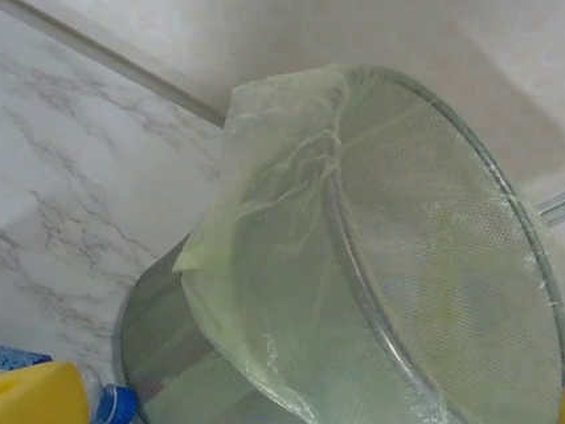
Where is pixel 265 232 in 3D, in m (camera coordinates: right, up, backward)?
(-0.008, -0.011, -0.264)

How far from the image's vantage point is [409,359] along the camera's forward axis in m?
0.23

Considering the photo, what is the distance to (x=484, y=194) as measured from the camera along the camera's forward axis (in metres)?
0.43

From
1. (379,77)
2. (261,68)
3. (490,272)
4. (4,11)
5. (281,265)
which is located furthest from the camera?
(261,68)

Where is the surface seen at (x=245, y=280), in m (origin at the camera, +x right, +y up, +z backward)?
(-0.020, -0.037, -0.280)

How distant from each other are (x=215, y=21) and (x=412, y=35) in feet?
0.72

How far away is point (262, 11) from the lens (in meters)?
0.56

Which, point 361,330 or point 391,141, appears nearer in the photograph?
point 361,330

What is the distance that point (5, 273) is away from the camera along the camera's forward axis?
412 millimetres

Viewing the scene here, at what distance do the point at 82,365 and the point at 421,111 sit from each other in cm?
33.3

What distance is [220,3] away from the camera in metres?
0.56

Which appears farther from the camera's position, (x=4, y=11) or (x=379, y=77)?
(x=4, y=11)

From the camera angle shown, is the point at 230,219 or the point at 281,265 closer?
the point at 281,265

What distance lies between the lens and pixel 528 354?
0.38 m

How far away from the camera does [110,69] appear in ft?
1.91

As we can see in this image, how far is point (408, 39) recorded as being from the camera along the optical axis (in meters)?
0.59

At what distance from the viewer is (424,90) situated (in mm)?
388

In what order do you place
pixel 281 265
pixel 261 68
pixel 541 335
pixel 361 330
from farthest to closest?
1. pixel 261 68
2. pixel 541 335
3. pixel 281 265
4. pixel 361 330

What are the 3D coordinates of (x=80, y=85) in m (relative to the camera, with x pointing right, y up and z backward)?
(-0.205, 0.128, -0.544)

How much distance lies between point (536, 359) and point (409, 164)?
184 mm

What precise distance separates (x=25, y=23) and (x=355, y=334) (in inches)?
19.02

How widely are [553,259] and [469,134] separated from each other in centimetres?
12.2

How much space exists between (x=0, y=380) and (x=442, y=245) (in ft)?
1.38
